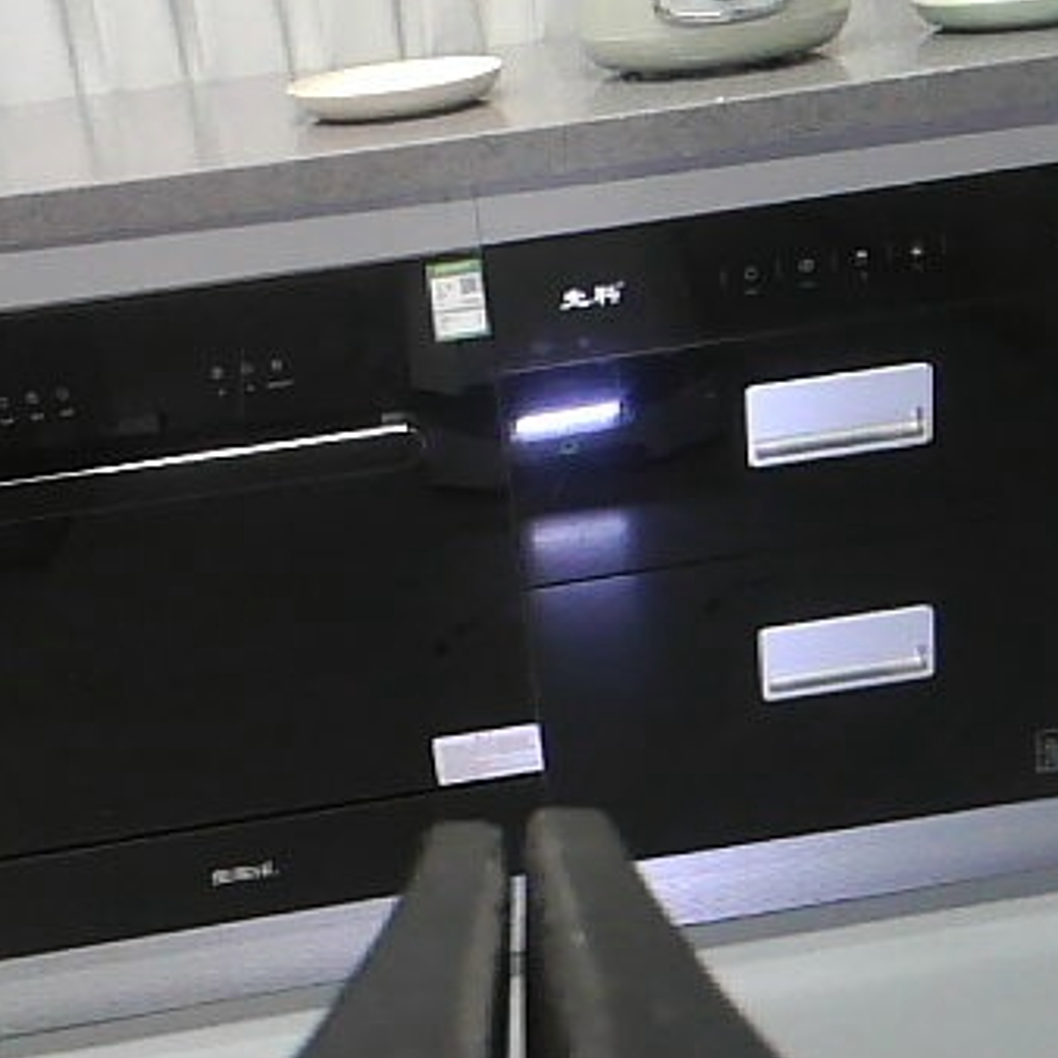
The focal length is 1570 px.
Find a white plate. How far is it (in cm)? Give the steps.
Position in the image: (395, 89)
Opposite edges: (296, 102), (495, 77)
Size in the image = √((495 − 296)² + (102 − 77)²) = 201 px
Physical size ≈ 17.0 cm
Depth = focal length × physical size / size in the image = 1570 × 17.0 / 201 = 132.8 cm
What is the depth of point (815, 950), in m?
1.53
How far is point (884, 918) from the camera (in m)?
1.56
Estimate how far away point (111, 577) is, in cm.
138.0
